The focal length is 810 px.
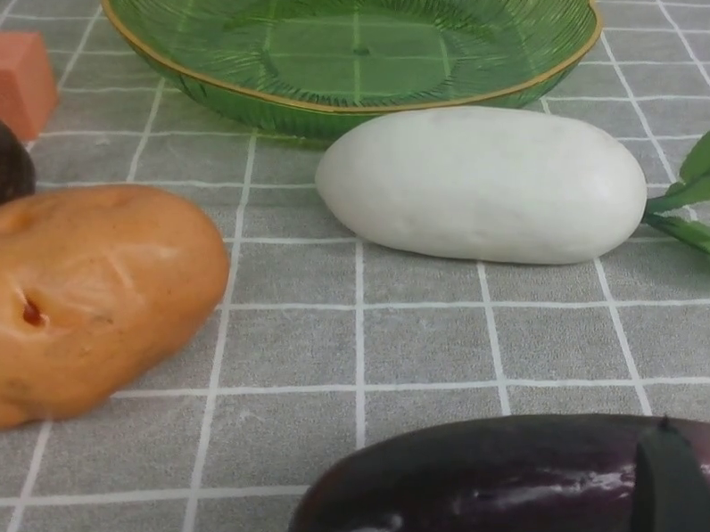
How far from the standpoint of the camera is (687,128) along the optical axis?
0.392m

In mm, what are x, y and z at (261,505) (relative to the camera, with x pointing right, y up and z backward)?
(-27, -70, -239)

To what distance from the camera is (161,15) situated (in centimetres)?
43.9

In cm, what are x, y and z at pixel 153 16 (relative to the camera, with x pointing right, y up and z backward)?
(-10.2, 12.8, -43.4)

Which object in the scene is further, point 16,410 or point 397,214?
point 397,214

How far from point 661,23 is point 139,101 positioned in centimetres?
30.3

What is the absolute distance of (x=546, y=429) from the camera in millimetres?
211

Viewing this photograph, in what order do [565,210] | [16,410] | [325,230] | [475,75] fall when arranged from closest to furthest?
[16,410]
[565,210]
[325,230]
[475,75]

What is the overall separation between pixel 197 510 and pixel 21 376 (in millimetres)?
61

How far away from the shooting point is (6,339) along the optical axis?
9.02 inches

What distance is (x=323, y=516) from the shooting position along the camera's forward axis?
19.0cm

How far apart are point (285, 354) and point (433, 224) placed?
72 mm

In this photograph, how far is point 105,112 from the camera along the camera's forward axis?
402mm

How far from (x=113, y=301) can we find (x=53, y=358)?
2.2 cm

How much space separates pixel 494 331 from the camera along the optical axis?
0.954 ft

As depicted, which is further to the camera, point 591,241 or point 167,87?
point 167,87

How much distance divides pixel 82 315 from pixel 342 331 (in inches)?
3.64

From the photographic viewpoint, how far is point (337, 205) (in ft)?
1.038

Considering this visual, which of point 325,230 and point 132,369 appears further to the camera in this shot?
point 325,230

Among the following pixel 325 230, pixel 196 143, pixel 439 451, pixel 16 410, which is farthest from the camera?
pixel 196 143

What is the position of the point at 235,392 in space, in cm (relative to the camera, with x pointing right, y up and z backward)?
(-3.9, -4.2, -27.2)

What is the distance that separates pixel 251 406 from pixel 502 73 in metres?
0.247

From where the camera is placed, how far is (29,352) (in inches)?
9.08
